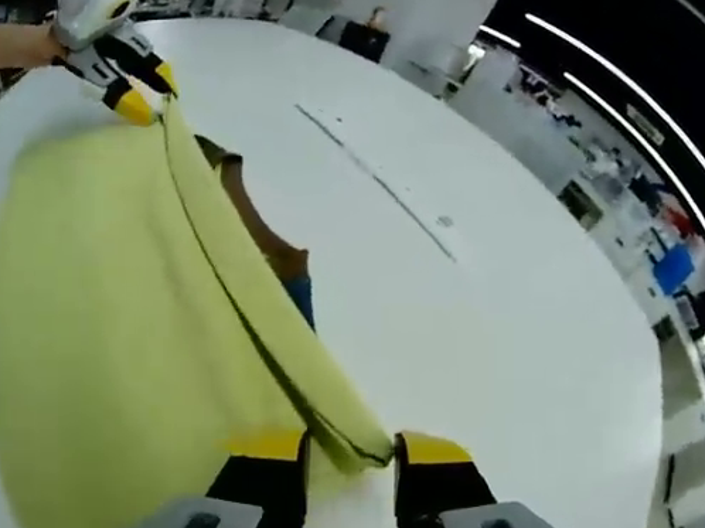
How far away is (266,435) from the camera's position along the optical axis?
0.280ft

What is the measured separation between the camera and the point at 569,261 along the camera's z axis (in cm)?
39.4

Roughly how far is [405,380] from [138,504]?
0.149 metres

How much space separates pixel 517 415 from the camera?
16.6cm

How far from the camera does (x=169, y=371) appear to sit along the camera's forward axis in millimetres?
109

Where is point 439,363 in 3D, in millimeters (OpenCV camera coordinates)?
(54, 60, 172)

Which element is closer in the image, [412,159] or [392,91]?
[412,159]

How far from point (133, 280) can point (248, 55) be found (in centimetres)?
61.1

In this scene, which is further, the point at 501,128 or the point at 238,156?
the point at 501,128

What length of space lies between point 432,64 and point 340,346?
2682 millimetres

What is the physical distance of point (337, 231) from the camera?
0.710ft

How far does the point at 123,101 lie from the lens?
0.190 metres

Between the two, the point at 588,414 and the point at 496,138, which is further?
the point at 496,138

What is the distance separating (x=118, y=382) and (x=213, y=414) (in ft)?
0.158

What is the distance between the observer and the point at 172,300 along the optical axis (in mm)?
130

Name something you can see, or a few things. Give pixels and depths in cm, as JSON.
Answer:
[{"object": "template", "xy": [252, 218], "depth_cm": 18.8}, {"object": "garment", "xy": [104, 312], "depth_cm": 11.1}]

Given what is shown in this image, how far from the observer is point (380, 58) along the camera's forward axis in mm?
2261

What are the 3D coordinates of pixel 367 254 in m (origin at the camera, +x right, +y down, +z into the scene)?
(0.011, -0.007, 0.212)
